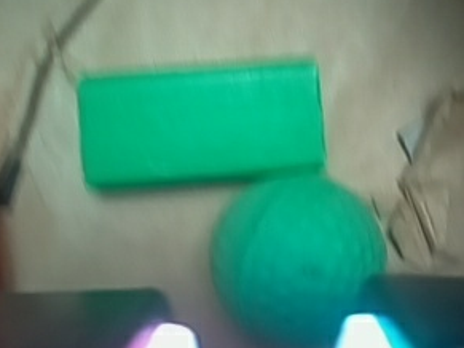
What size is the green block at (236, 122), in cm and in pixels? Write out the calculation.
Physical size ≈ 6.1 cm
Edge pixels: (80, 135), (322, 116)
Apparent size = √((322 − 80)² + (135 − 116)²) = 243 px
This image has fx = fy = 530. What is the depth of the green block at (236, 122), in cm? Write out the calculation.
Distance = focal length × physical size ÷ apparent size = 530 × 6.1 ÷ 243 = 13.3 cm
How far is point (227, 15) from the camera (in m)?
0.149
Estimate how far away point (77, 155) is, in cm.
14.4
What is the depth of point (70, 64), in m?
0.147
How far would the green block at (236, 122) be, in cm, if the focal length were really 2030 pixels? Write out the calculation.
Distance = focal length × physical size ÷ apparent size = 2030 × 6.1 ÷ 243 = 51.0 cm
